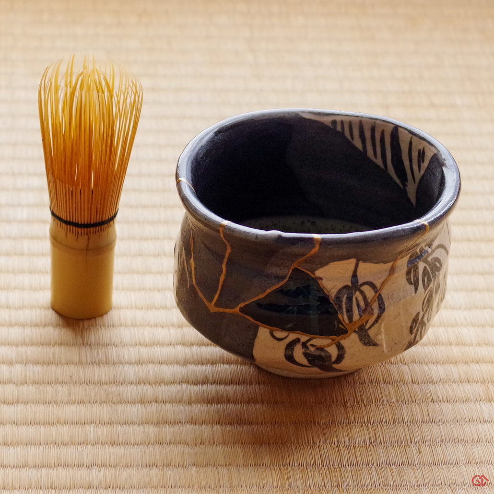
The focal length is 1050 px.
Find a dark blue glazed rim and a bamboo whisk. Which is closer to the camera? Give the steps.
Dark blue glazed rim: at (335, 239), depth ≈ 41.4 cm
Bamboo whisk: at (85, 175), depth ≈ 48.4 cm
Depths: 41.4 < 48.4
Answer: dark blue glazed rim
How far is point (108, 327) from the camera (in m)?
0.525
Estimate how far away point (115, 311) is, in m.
0.536
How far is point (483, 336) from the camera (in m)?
0.528
